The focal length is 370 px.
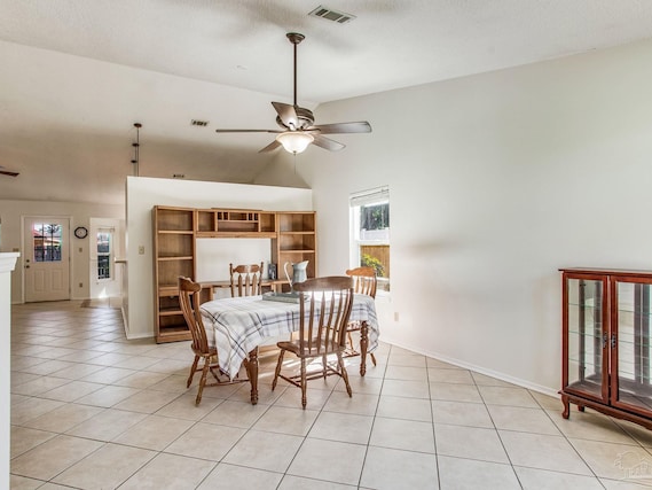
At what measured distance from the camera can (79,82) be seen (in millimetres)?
4125

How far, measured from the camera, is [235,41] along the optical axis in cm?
283

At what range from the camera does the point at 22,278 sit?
7782 mm

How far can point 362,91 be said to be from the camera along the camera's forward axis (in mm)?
4109

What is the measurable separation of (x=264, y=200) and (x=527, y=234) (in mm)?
3796

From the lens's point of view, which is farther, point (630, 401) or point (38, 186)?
point (38, 186)

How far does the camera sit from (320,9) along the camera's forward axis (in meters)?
2.36

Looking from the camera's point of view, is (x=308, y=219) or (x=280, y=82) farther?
(x=308, y=219)

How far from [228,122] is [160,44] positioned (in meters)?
2.62

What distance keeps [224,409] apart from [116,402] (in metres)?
0.90

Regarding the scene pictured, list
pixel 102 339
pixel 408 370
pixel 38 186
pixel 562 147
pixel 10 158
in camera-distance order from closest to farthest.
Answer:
pixel 562 147 → pixel 408 370 → pixel 102 339 → pixel 10 158 → pixel 38 186

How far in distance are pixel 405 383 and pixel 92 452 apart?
2389mm

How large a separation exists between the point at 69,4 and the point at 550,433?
13.7ft

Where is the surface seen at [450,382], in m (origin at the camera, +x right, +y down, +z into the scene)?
(1.10, 1.22, 3.35)

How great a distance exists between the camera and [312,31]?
2662 mm

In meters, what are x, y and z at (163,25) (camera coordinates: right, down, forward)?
(-1.15, -1.55, 2.59)

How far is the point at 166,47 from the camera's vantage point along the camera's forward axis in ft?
9.56

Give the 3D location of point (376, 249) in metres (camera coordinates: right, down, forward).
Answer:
(0.65, 0.06, 4.91)

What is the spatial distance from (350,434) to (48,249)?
859 centimetres

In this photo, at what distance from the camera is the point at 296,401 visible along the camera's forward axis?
2.95 m

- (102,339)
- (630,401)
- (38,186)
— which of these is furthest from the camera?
(38,186)

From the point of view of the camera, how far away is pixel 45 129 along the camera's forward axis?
16.7 feet

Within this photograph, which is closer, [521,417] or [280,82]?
[521,417]
